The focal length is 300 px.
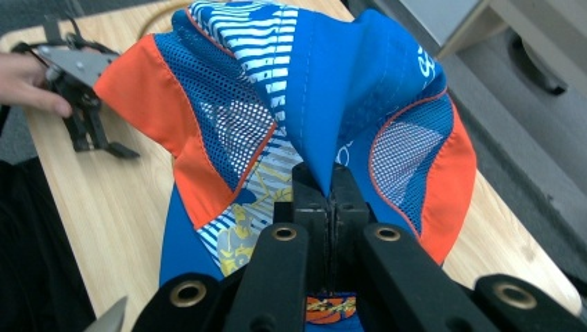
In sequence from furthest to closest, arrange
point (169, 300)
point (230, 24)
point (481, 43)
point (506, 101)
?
point (481, 43) > point (506, 101) > point (230, 24) > point (169, 300)

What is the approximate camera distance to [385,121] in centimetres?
13.6

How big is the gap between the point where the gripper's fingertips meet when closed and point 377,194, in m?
0.043

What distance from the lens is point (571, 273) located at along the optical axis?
1180 mm

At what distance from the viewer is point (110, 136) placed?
1.393 ft

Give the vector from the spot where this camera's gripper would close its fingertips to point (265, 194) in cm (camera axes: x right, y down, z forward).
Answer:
(-2.1, 0.6, 2.4)

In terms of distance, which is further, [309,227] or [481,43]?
[481,43]

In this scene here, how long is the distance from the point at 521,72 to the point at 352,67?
1.958 meters

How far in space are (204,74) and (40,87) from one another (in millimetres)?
347

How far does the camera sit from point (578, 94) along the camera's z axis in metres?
1.598

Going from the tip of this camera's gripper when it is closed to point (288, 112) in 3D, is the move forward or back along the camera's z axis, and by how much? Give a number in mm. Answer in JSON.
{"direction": "back", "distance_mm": 19}

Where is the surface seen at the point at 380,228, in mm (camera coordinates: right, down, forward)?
(21, 15, 73)

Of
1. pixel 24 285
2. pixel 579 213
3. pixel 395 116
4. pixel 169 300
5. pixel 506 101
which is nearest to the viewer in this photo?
pixel 169 300

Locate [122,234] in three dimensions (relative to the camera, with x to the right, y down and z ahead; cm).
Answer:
(-21.4, 8.7, 37.6)

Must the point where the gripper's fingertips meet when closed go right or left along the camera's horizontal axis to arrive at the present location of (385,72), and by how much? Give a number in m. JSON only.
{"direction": "right", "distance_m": 0.025}

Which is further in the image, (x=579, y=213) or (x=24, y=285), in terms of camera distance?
(x=579, y=213)

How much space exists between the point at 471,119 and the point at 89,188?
1493mm

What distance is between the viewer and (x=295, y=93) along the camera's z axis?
0.094 metres

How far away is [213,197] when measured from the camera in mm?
149

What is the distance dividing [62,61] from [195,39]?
0.860ft

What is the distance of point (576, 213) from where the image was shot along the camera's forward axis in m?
1.270

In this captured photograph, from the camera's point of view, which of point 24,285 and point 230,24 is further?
point 24,285

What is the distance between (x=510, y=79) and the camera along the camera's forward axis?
5.065 ft

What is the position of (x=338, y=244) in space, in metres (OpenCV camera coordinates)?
(0.012, 0.021, 0.080)

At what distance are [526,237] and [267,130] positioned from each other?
558mm

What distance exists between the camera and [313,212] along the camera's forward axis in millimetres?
80

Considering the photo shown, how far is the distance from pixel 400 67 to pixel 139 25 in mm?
543
